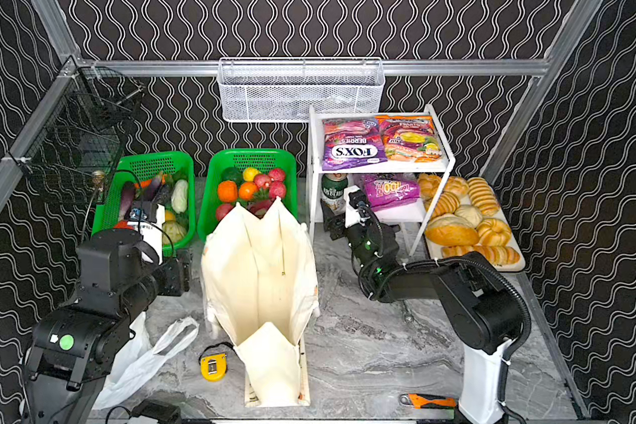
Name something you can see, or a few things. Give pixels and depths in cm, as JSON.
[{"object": "purple Fox's candy bag", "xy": [345, 142], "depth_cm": 79.5}, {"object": "cream canvas tote bag", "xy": [258, 278], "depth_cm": 98.9}, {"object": "orange snack bag", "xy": [414, 139], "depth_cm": 80.0}, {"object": "purple eggplant", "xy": [129, 191], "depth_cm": 116.3}, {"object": "red apple", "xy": [276, 188], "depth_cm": 114.0}, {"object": "orange fruit", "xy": [228, 191], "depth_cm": 112.8}]
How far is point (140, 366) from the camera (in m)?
0.794
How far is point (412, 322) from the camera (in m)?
0.923
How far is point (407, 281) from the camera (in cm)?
71.0
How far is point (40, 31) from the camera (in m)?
0.837
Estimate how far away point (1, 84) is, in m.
0.715
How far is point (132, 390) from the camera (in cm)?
77.3
